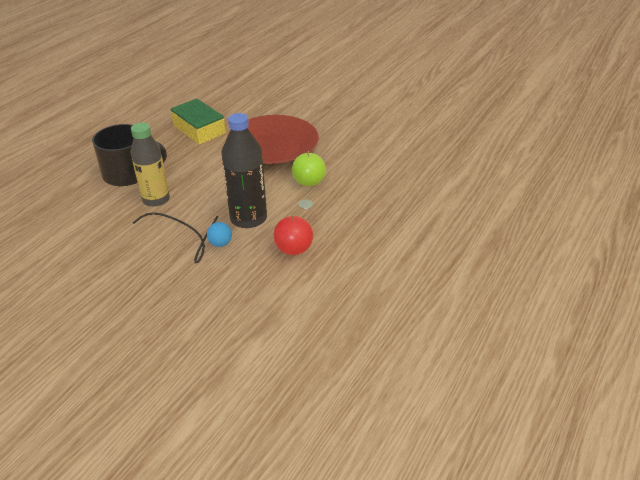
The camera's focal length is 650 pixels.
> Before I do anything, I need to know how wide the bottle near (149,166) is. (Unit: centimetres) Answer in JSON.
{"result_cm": 4.7}
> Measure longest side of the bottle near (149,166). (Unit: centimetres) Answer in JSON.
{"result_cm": 14.7}
